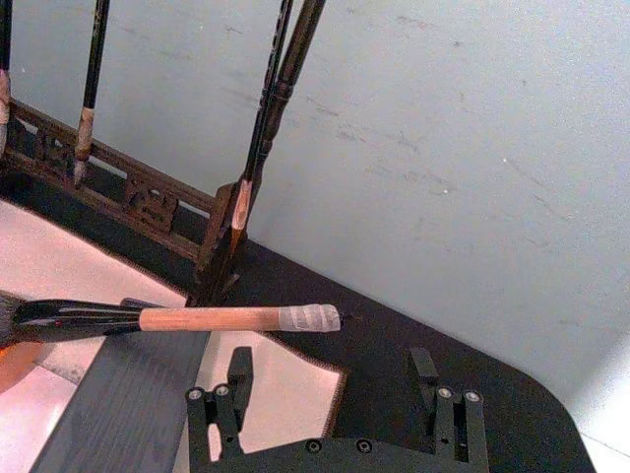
Query: depth from camera for the point at <119, 341>
Result: 22.9 centimeters.
Query: Of the two, the point at <399, 21> and the point at <186, 116>, which one is farther back?
Result: The point at <186, 116>.
Query: The point at <196, 121> to the point at <137, 32>, how far?
Result: 12.0 centimeters.
Query: Say how far the point at <576, 316> is from the point at <359, 252>.
Result: 24.8 centimeters.
Query: The point at <576, 316> is how far from the camera?
Result: 42.3 centimeters.
Query: Depth of the point at <137, 32> from the viewer?
Result: 44.5 centimeters.
Query: What's the straight distance from the point at <186, 116> over to the point at <399, 21>?
Result: 26.1 centimeters.
Query: How far into the scene is the point at <196, 121>, counting from the camera?
Result: 46.3 centimeters.
